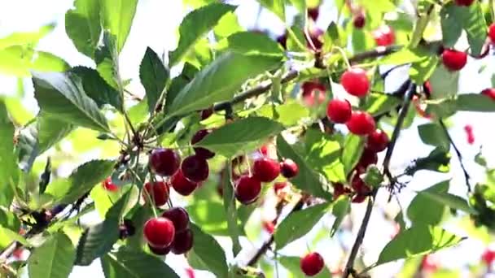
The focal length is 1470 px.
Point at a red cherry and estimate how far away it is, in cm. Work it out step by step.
Location: (159, 232)
Opposite edges: (145, 223), (172, 241)
Span in pixels = √((172 − 145)² + (241 − 223)²) = 32 px
Actual span ≈ 2.1 cm
Depth = focal length × actual span ÷ span in pixels = 1470 × 2.1 ÷ 32 = 96.5 cm
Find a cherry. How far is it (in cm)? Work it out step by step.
Location: (164, 162)
Opposite edges: (150, 158), (180, 164)
Span in pixels = √((180 − 150)² + (164 − 158)²) = 31 px
Actual span ≈ 2.0 cm
Depth = focal length × actual span ÷ span in pixels = 1470 × 2.0 ÷ 31 = 94.8 cm
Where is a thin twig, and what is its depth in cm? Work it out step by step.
Location: (457, 154)
Opposite edges: (440, 119), (470, 191)
Span in pixels = √((470 − 440)² + (191 − 119)²) = 78 px
Actual span ≈ 6.5 cm
Depth = focal length × actual span ÷ span in pixels = 1470 × 6.5 ÷ 78 = 122.5 cm
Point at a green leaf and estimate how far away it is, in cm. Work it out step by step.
Location: (219, 81)
Opposite edges: (168, 110), (277, 58)
Span in pixels = √((277 − 168)² + (110 − 58)²) = 121 px
Actual span ≈ 7.4 cm
Depth = focal length × actual span ÷ span in pixels = 1470 × 7.4 ÷ 121 = 89.9 cm
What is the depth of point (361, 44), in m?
1.226
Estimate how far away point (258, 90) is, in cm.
105.5
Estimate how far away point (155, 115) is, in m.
0.969
